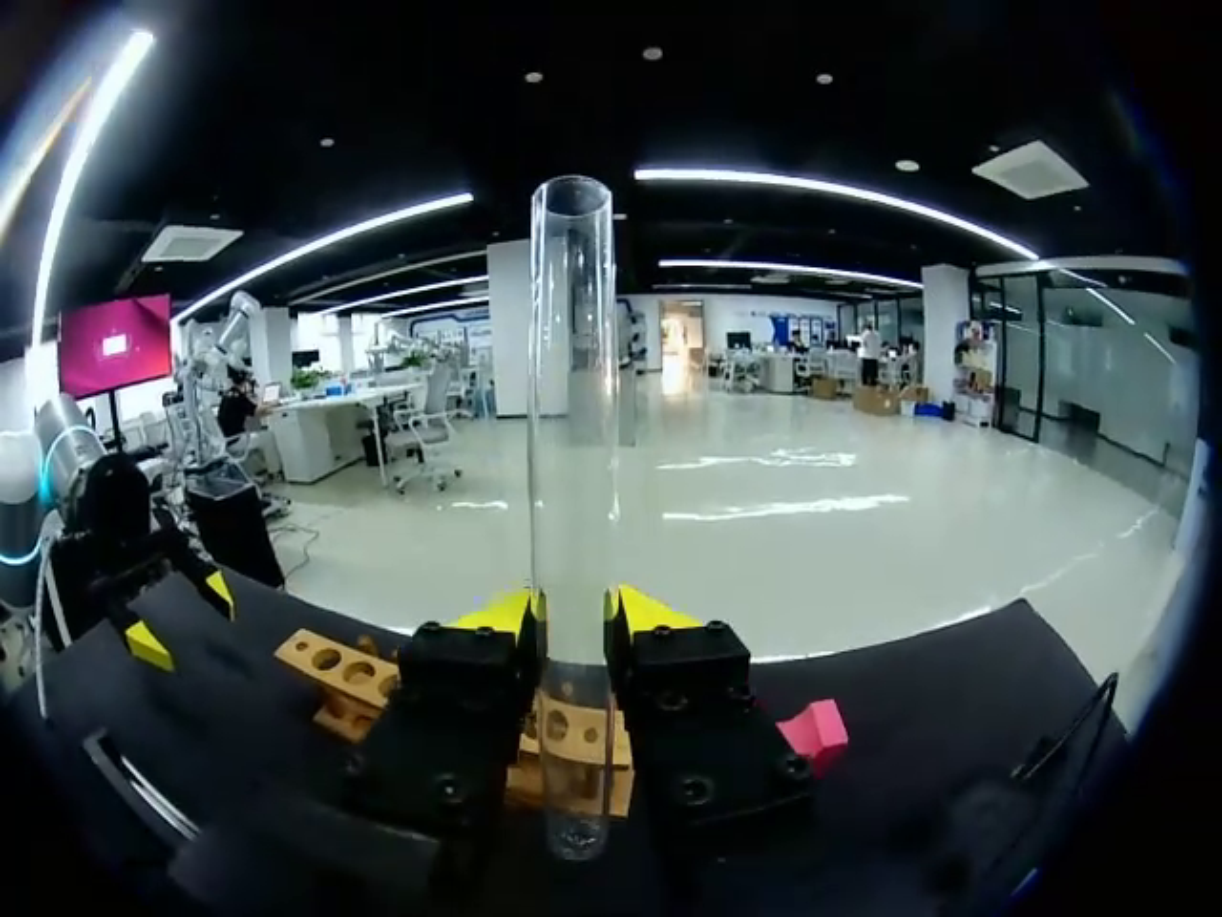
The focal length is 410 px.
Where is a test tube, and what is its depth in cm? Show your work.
Position in the image: (575, 352)
Edge pixels: (531, 517), (617, 517)
Size in pixels = 617 − 531 = 86 px
Actual size ≈ 2.2 cm
Depth = focal length × actual size ÷ size in pixels = 410 × 2.2 ÷ 86 = 10.5 cm
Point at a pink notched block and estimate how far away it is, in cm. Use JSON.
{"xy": [816, 734], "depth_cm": 17.5}
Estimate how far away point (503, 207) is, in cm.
351.9
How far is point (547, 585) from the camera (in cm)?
9.8
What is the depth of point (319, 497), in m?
2.740
